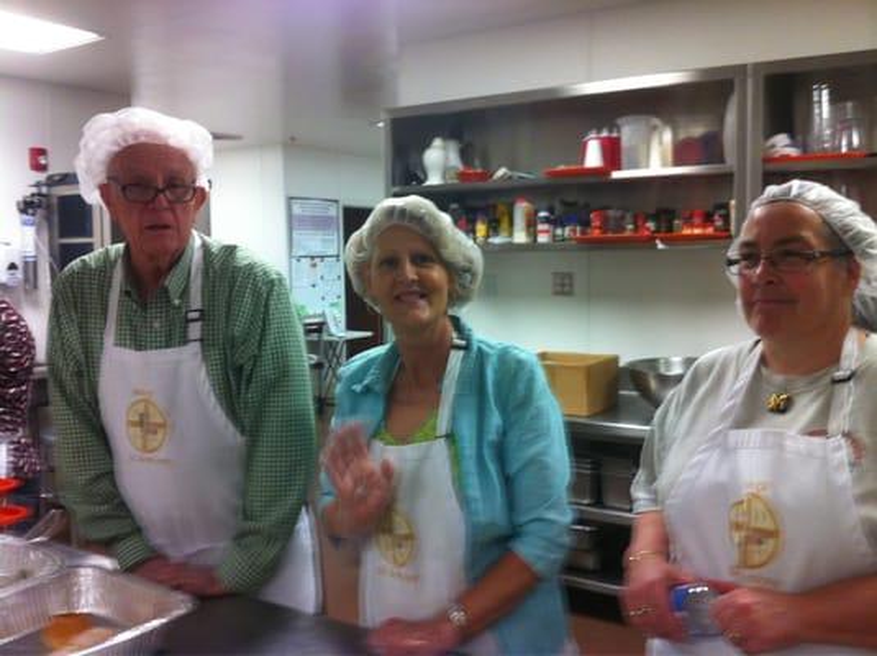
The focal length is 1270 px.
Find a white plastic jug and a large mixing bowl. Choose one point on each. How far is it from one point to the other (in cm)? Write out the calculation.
White plastic jug: at (645, 141), depth ≈ 391.7 cm
Large mixing bowl: at (658, 376), depth ≈ 359.5 cm
Offset across the image ≈ 70.8 cm
Depth offset = 391.7 - 359.5 = 32.2 cm
Straight-line distance = sqrt(offset across the image^2 + depth offset^2) = sqrt(70.8^2 + 32.2^2) = 77.8 cm
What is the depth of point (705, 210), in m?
3.939
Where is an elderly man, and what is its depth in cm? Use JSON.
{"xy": [182, 379], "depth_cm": 252.3}
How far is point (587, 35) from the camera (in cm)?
416.6
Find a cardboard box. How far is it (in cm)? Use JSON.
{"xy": [582, 381], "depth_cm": 378.5}
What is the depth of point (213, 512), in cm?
255.4
